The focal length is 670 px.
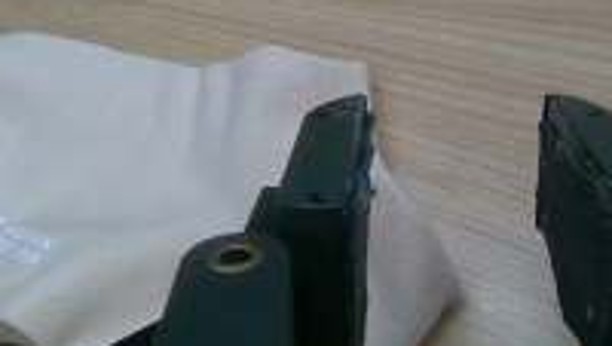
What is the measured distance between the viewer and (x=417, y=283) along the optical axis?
133 millimetres

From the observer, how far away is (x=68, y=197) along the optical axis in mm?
180

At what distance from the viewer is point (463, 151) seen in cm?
14.6

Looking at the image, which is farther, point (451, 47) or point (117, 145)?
point (117, 145)

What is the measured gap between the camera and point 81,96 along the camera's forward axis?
19.8 cm

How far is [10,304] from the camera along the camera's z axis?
16.4 centimetres

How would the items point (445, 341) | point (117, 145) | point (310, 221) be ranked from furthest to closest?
point (117, 145), point (445, 341), point (310, 221)

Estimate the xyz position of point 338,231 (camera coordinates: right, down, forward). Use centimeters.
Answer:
(0.4, 0.6, 7.1)

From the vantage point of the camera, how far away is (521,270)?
12.8 centimetres

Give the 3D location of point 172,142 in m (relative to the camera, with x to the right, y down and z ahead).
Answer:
(-0.034, -0.008, 0.178)

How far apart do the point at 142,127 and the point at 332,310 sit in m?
0.125

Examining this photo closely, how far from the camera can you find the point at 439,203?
142 millimetres

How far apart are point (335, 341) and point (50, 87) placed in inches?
6.11

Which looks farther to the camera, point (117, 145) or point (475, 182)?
point (117, 145)

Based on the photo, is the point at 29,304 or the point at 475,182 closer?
the point at 475,182

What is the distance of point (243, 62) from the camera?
18.4cm

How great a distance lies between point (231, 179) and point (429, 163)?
0.160 ft

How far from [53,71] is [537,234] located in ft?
0.480

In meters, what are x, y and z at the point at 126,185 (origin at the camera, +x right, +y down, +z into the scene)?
(-0.044, 0.003, 0.176)

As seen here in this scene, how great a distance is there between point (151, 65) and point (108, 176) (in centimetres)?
3.6

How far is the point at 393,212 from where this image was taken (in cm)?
14.2

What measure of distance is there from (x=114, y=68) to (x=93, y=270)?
6.5 centimetres

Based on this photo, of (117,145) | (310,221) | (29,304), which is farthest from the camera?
(117,145)
